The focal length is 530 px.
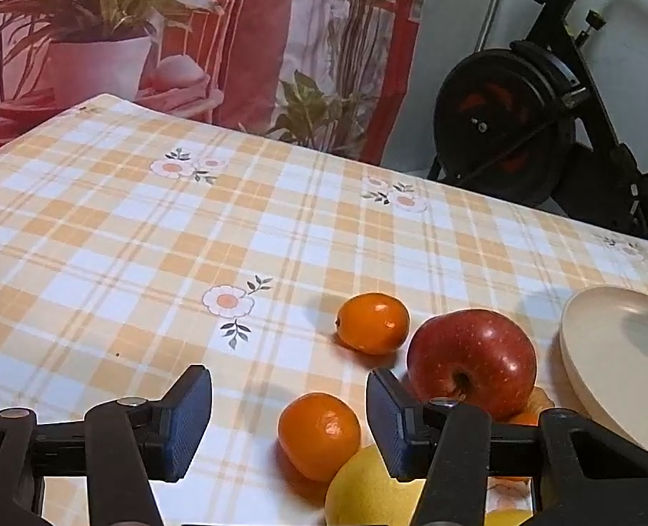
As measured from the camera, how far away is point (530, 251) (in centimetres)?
46.0

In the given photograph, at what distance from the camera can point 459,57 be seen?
1.602 m

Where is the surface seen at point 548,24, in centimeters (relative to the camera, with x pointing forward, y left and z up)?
(121.8, -60.1, 62.0)

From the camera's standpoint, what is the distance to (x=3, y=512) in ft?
0.182

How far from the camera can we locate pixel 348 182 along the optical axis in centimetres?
49.4

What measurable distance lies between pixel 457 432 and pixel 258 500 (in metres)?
0.148

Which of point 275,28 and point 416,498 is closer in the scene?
point 416,498

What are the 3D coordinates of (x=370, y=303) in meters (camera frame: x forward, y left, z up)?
(0.296, -0.026, -0.022)

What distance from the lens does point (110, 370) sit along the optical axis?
250 mm

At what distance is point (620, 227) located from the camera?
1.195 m

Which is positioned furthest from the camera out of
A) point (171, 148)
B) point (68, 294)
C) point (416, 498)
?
point (171, 148)

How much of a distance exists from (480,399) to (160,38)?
22.66 inches

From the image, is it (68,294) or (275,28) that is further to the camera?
(275,28)

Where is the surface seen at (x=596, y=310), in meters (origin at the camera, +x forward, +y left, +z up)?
(0.368, -0.208, -0.036)

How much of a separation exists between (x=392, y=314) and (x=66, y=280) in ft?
0.633

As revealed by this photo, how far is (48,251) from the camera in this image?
0.311 m

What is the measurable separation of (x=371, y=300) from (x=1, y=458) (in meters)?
0.241

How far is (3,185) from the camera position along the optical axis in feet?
1.177

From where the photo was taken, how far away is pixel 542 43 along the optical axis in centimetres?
125.6

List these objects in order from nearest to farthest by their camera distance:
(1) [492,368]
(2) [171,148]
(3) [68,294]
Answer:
(1) [492,368]
(3) [68,294]
(2) [171,148]

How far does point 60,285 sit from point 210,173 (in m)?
0.191

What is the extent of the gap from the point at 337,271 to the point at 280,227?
0.062 metres

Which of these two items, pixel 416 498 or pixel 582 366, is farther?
pixel 582 366
